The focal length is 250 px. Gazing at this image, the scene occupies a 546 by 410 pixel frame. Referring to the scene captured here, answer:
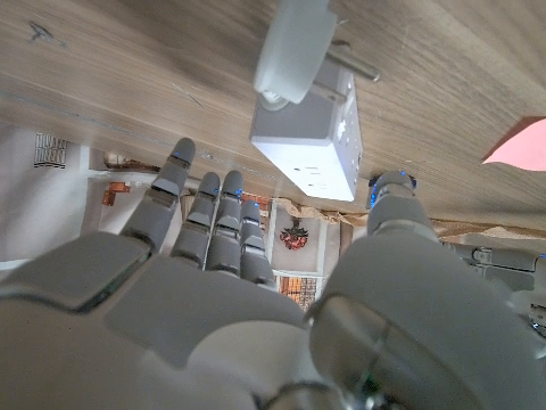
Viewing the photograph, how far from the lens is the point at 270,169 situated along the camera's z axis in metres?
0.41

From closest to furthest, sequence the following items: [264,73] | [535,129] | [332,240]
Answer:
[264,73] < [535,129] < [332,240]

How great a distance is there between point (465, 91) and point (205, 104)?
0.628 feet

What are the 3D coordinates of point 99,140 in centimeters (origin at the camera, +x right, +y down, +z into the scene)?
(-34.3, -11.7, 47.2)

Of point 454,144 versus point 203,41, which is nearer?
point 203,41

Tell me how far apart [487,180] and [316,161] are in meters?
0.23

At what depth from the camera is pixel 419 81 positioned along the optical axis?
157 millimetres

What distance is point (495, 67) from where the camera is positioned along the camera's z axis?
0.453ft

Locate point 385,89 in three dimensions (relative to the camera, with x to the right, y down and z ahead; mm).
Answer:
(69, -67, 169)

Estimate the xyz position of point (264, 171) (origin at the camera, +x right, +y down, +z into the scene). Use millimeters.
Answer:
(-17, -53, 438)

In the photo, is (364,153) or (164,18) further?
(364,153)

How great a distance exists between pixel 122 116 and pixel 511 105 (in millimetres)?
365

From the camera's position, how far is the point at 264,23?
13.3 centimetres

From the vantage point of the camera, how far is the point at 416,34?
12.7 centimetres

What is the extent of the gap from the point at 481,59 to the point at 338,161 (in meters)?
0.08

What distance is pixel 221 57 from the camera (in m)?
0.17

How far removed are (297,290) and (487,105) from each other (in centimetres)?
70.4

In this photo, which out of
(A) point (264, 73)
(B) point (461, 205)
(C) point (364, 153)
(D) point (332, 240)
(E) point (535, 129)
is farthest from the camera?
(D) point (332, 240)

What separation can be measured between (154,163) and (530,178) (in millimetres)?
614

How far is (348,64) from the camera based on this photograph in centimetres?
8.8

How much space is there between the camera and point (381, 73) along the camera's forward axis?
0.15m

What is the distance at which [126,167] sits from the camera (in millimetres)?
603
